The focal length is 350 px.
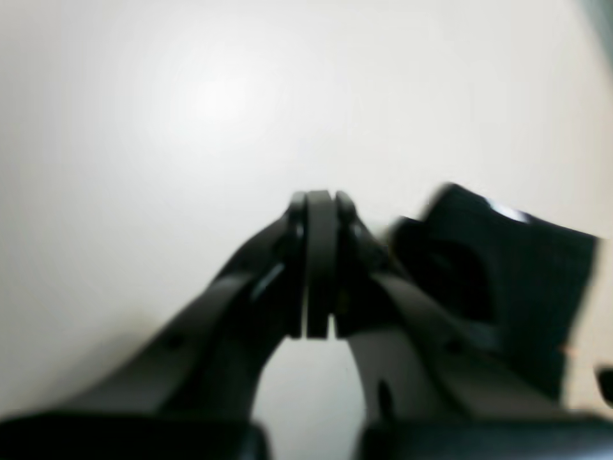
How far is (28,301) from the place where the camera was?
0.162m

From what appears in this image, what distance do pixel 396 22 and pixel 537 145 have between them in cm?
23.5

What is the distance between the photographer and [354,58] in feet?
0.878

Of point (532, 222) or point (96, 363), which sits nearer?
point (96, 363)

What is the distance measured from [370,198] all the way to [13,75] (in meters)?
0.221

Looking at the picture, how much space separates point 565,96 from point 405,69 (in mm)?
301

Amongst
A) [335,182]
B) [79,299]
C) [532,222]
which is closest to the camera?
[79,299]

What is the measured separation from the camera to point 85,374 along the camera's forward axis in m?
0.171

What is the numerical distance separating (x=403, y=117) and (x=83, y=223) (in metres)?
0.243

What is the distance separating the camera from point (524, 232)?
14.72 inches

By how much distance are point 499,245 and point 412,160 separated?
5.65 inches

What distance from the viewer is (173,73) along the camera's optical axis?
0.205m

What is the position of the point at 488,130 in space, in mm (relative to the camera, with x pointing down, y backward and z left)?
(-101, -348, -185)

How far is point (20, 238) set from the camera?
163mm

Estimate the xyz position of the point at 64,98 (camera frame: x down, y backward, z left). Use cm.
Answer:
(-6.7, -17.7, 12.3)

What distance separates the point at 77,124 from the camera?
17.9cm

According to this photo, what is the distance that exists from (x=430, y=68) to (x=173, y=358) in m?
0.329

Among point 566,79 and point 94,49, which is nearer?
point 94,49

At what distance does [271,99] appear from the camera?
0.233m

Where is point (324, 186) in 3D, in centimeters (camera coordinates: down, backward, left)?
(-3.1, -24.9, -1.3)

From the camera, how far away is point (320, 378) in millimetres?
236

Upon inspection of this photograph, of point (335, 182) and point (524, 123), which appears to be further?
point (524, 123)

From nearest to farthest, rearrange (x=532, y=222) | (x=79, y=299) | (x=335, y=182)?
(x=79, y=299)
(x=335, y=182)
(x=532, y=222)
